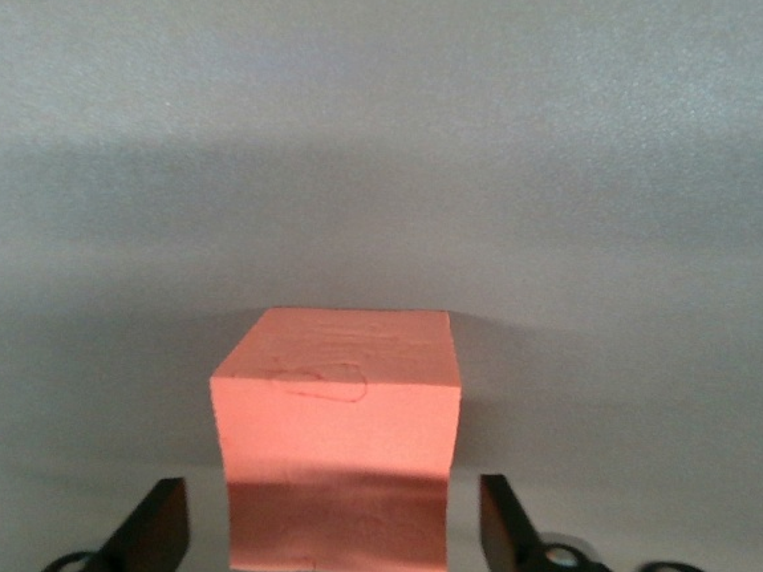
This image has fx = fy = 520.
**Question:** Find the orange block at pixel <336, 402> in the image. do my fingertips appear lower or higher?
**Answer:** lower

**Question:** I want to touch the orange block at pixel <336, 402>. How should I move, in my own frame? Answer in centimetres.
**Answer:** right: 0.2 centimeters, up: 3.7 centimeters and back: 2.9 centimeters

